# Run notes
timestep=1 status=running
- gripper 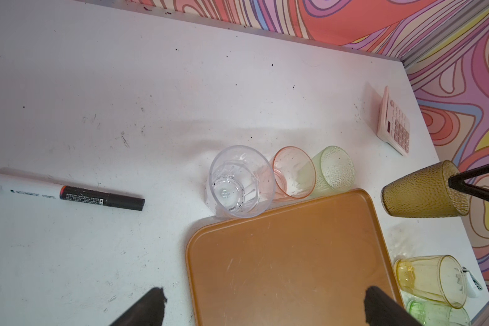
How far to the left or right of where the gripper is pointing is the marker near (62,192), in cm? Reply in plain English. Close to 22.2 cm left.
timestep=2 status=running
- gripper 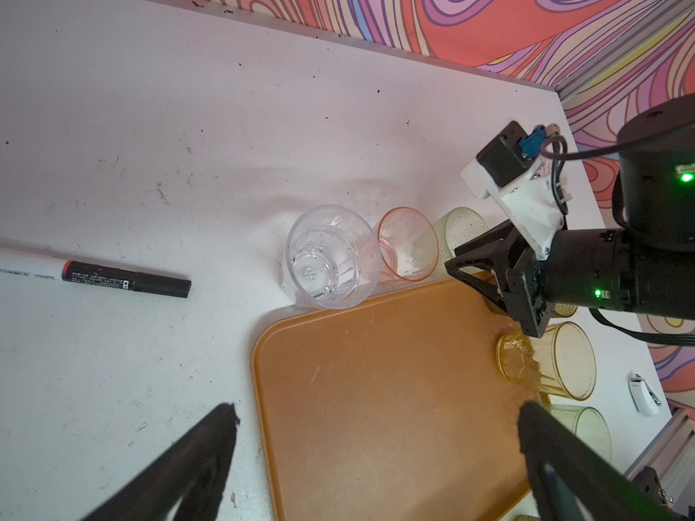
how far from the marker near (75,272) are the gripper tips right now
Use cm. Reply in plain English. That's about 26.3 cm.
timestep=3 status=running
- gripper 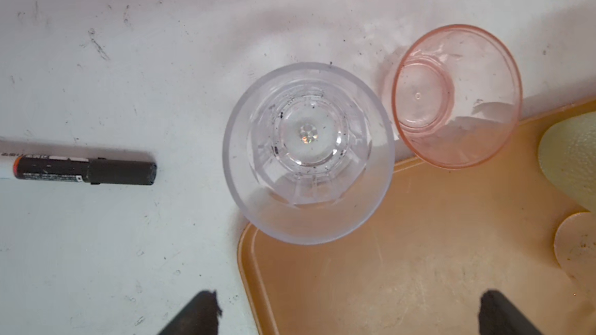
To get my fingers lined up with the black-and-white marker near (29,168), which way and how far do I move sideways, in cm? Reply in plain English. Roughly 20.2 cm left.
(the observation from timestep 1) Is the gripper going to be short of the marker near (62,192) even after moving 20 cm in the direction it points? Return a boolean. false
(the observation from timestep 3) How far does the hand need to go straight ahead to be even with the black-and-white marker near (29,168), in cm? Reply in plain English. 12.7 cm.
